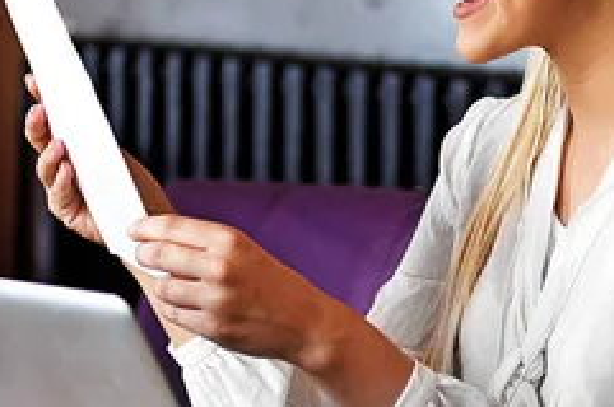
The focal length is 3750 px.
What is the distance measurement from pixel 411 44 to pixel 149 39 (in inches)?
30.3

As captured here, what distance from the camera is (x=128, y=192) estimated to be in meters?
2.31

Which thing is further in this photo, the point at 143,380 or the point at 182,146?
the point at 182,146

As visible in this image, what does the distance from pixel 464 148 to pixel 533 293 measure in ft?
1.02

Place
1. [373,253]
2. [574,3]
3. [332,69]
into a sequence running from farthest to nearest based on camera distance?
[332,69], [373,253], [574,3]

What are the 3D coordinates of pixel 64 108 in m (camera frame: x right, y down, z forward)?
(-0.15, -0.06, 2.35)

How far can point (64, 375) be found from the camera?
2.10 metres

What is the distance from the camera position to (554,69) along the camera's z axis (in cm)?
295

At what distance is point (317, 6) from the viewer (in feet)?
18.8

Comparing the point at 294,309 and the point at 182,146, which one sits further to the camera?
the point at 182,146

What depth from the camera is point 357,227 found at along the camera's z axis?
13.5ft

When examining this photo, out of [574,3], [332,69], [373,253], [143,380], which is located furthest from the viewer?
[332,69]

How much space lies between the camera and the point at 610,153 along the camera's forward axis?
2825 mm

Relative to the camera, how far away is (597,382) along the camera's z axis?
2.53 metres

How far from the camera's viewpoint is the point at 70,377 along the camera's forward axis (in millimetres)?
2095

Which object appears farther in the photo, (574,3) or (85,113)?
(574,3)

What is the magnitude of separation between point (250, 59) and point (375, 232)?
5.09ft

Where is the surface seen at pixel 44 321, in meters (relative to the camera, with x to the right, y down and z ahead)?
(-0.14, 0.07, 2.07)

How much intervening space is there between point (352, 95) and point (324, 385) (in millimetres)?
2934

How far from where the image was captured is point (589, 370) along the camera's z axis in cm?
254

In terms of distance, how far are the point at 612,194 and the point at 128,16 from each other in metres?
3.56

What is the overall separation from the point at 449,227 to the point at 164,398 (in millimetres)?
1075

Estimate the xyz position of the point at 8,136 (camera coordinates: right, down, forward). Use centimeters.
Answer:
(-47, -11, 594)
